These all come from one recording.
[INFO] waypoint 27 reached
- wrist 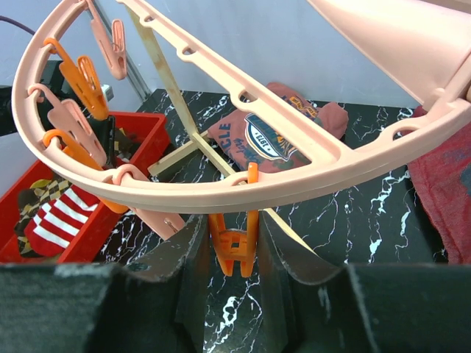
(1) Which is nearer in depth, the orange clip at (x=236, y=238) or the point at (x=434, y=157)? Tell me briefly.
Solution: The orange clip at (x=236, y=238), by the look of it.
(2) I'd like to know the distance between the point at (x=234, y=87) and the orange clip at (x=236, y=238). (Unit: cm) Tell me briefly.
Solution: About 7.6 cm apart.
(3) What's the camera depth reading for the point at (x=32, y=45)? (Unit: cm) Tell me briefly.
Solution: It's about 22.0 cm away.
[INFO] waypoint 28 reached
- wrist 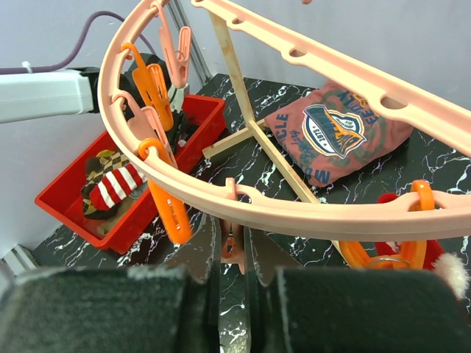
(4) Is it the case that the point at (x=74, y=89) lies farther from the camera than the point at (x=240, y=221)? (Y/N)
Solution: Y.
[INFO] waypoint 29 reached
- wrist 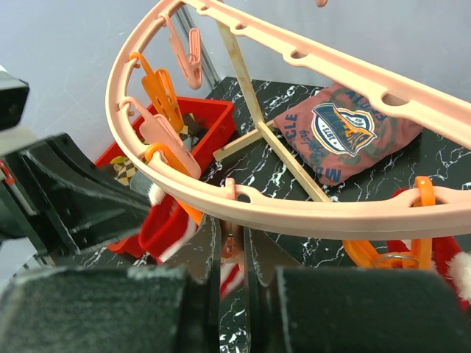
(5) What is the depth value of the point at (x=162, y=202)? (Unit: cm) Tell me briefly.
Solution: The camera is 22.1 cm from the point at (x=162, y=202).
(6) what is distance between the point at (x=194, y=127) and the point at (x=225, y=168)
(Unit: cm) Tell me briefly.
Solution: Estimated: 14.7 cm.
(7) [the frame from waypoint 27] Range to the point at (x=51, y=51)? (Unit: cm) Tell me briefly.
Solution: Its depth is about 23.0 cm.
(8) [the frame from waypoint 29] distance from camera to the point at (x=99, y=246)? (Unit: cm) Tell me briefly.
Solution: About 25.2 cm.
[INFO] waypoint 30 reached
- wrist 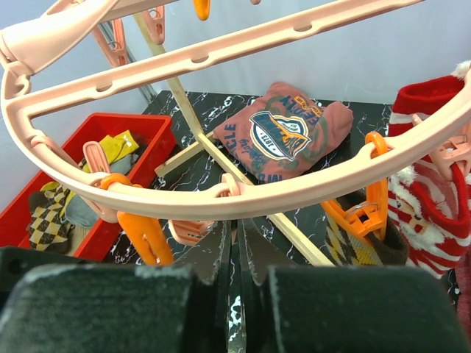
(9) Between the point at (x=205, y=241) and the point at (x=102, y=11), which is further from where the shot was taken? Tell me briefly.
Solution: The point at (x=102, y=11) is further away.
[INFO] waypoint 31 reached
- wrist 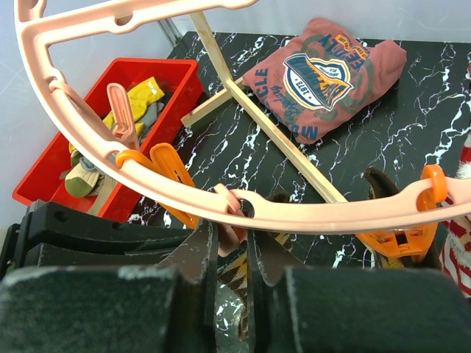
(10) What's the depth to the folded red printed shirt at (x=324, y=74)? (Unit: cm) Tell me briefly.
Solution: 57.8 cm or so.
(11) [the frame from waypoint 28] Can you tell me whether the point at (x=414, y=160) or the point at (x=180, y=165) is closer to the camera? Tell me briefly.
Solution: The point at (x=414, y=160).
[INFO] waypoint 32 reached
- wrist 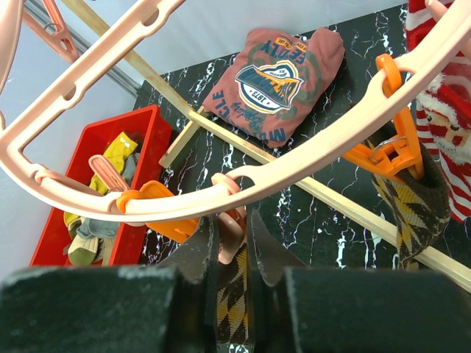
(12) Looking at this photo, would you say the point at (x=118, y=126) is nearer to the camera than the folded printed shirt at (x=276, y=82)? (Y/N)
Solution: N.
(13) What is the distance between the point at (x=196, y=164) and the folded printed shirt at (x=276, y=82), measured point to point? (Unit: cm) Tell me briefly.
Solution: Straight line: 24.1 cm.
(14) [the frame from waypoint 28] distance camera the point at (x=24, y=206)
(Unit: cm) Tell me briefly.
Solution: 70.1 cm from the camera.
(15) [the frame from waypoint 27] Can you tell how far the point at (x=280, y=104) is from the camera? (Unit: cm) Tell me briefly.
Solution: That's 13.0 cm.
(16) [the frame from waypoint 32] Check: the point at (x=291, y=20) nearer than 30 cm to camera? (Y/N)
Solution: N.
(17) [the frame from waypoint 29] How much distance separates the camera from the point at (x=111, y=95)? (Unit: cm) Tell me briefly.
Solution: Depth: 18.4 cm.
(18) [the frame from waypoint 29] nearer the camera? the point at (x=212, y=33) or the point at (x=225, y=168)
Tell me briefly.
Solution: The point at (x=225, y=168) sits closer.
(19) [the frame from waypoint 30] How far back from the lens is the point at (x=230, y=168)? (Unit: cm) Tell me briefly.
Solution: Depth: 58.9 cm.
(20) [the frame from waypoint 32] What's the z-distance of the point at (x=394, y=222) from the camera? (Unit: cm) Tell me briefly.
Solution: Close to 39.2 cm.
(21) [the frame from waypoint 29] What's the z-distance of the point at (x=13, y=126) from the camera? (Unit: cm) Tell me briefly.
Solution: The camera is 24.5 cm from the point at (x=13, y=126).
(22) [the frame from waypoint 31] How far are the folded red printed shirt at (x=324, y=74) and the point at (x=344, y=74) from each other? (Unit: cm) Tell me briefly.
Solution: Just about 6.3 cm.
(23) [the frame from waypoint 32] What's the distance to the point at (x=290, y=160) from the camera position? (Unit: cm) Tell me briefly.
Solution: That's 10.0 cm.
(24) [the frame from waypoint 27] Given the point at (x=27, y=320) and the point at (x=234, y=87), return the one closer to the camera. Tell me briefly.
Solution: That would be the point at (x=27, y=320).
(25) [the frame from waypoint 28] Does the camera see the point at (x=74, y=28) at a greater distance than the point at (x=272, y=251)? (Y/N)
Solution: Y.
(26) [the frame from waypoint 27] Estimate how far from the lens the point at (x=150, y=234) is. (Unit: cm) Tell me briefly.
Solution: The point at (x=150, y=234) sits about 58.2 cm away.
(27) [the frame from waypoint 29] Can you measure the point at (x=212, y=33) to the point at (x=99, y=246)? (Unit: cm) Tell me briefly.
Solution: About 77.6 cm, straight-line.
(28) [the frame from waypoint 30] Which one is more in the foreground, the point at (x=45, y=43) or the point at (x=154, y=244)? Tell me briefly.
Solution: The point at (x=154, y=244) is closer to the camera.
